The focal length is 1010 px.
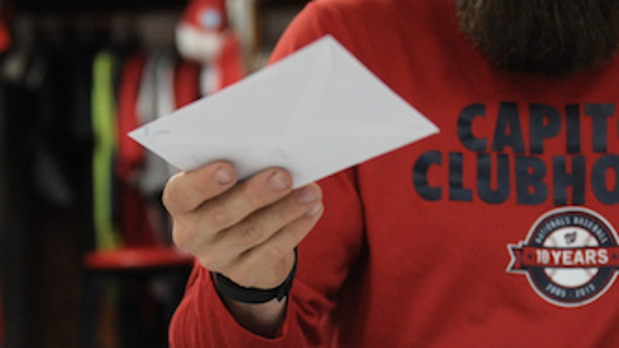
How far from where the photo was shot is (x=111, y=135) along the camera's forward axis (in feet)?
9.97

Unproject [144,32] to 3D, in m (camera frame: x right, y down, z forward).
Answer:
(-0.54, -0.46, 3.37)

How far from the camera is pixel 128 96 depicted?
304 cm

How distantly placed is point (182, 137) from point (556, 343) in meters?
0.54

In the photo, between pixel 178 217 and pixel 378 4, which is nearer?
pixel 178 217

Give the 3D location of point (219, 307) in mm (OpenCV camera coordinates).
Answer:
(-79, 119, 892)

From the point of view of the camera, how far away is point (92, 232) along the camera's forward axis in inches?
125

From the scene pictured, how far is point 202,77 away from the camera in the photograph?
9.91ft

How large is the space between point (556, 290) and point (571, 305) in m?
0.02

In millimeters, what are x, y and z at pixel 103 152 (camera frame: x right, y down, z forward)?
(-614, -63, 3038)

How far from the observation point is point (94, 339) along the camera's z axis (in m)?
3.05

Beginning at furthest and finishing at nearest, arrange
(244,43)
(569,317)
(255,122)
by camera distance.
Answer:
(244,43) > (569,317) > (255,122)

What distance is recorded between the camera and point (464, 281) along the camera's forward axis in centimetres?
106

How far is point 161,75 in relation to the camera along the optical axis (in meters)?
3.04

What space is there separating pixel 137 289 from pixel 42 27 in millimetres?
948

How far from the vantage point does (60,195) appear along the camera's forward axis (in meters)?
3.08

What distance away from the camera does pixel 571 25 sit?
1099mm

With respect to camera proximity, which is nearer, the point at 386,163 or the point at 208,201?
the point at 208,201

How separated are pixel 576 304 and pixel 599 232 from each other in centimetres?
8

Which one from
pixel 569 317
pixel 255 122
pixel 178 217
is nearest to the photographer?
pixel 255 122

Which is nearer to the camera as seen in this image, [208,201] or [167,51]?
[208,201]

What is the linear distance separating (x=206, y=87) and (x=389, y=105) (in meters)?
2.39

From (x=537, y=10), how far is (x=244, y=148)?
1.73 ft
